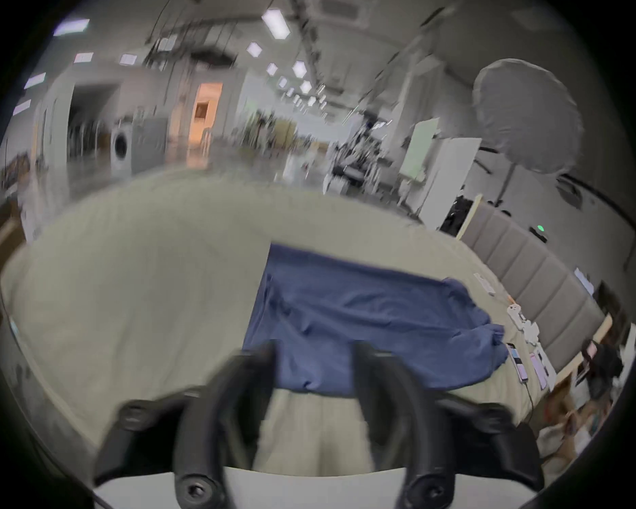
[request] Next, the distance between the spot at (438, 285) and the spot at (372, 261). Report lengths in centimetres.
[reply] About 20.1 centimetres.
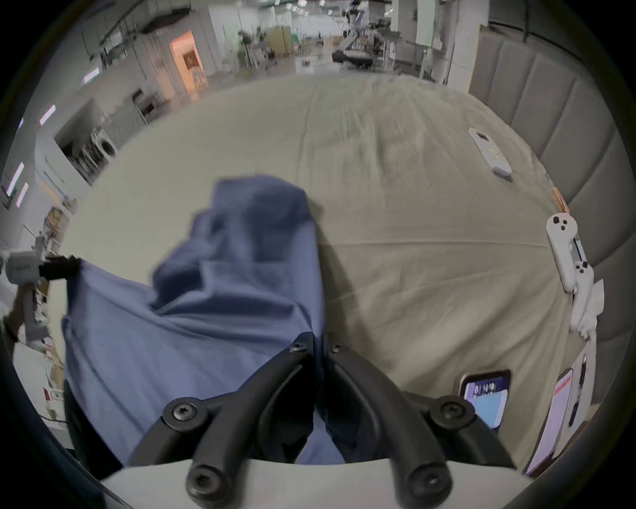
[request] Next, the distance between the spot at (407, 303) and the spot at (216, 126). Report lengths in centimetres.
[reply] About 49.9 centimetres.
